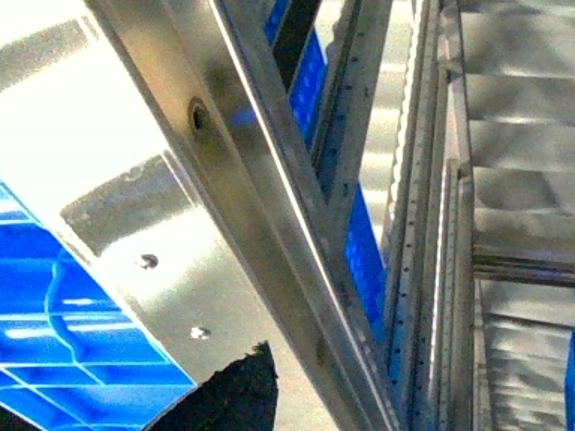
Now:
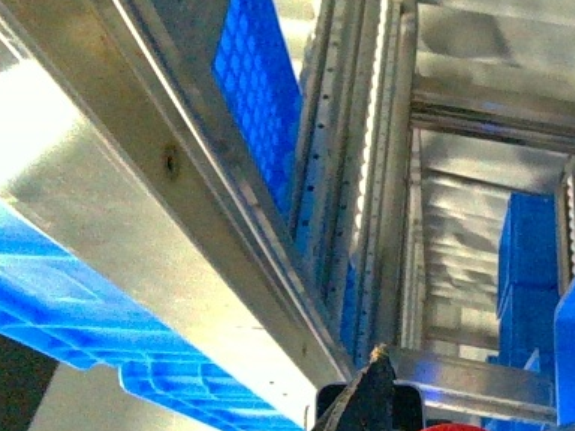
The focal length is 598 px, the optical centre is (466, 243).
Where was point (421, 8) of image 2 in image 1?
[476, 170]
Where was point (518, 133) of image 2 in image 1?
out of view
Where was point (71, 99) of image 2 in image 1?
[272, 323]
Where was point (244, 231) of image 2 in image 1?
[362, 399]
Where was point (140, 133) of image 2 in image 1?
[305, 337]
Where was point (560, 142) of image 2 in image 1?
out of view
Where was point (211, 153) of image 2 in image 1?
[358, 350]
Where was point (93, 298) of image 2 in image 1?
out of view
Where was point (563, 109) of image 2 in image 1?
out of view
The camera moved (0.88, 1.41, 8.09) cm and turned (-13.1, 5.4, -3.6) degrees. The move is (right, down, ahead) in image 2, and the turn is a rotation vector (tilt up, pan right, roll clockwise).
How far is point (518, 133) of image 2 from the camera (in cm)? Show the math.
In image 1: out of view, so can't triangulate
Depth by eye ≈ 133.7 cm
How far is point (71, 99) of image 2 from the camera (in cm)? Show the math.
In image 1: (272, 323)
Lens distortion: too large to triangulate
Depth by eye ≈ 18.6 cm
